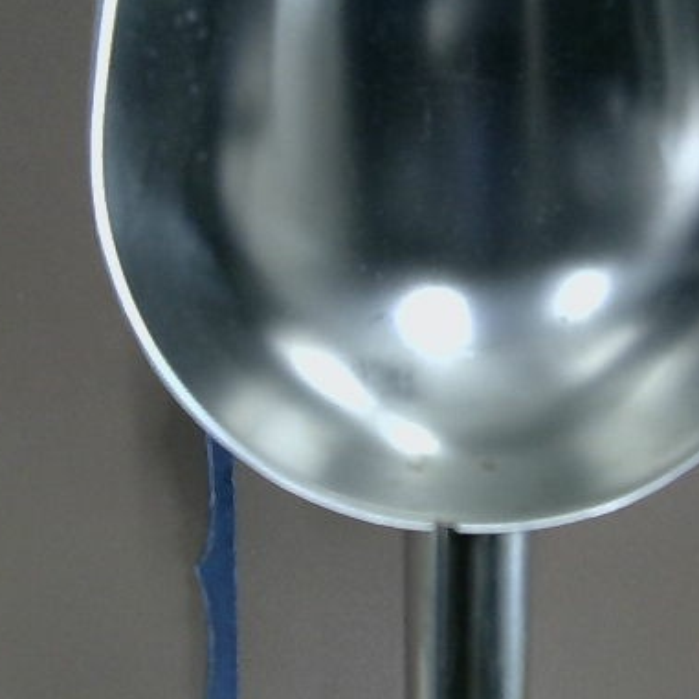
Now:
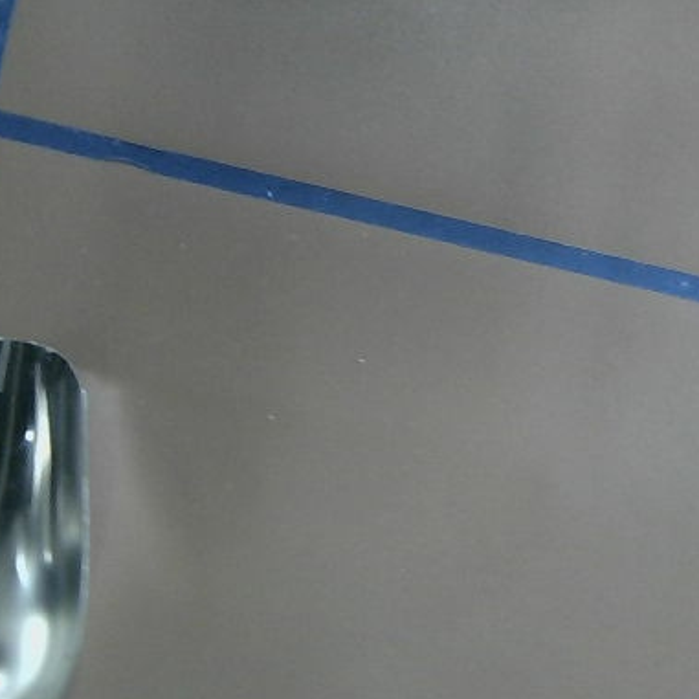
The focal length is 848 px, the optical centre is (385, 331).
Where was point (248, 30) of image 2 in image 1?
out of view
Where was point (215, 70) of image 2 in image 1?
out of view
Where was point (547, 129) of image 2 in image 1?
out of view
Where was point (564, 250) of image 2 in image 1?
out of view
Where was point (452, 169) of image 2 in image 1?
out of view
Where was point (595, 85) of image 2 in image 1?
out of view
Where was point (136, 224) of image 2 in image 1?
out of view
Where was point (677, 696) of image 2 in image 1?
out of view
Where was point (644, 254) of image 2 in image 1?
out of view
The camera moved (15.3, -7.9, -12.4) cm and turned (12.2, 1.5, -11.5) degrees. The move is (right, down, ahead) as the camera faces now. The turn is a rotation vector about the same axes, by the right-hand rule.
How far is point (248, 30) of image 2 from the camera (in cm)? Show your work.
Same point in image 1: out of view, so can't triangulate
Estimated depth ≈ 32.9 cm
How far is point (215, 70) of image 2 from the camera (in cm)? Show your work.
Same point in image 1: out of view, so can't triangulate
Estimated depth ≈ 32.8 cm
